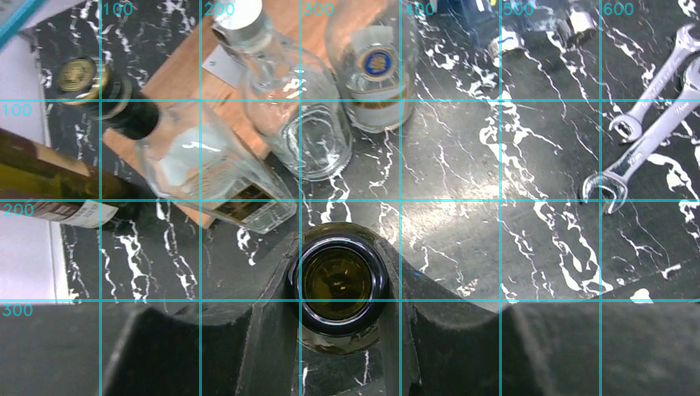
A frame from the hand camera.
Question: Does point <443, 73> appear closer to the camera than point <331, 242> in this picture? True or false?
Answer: false

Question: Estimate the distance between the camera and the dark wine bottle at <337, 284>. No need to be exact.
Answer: approx. 12cm

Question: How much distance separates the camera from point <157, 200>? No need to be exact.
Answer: approx. 48cm

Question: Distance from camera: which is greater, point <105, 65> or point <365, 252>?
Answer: point <105, 65>

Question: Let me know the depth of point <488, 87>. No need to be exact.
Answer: approx. 44cm

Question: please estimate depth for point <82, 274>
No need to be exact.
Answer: approx. 47cm

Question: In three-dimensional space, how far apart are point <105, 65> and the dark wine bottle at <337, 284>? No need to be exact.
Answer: approx. 17cm

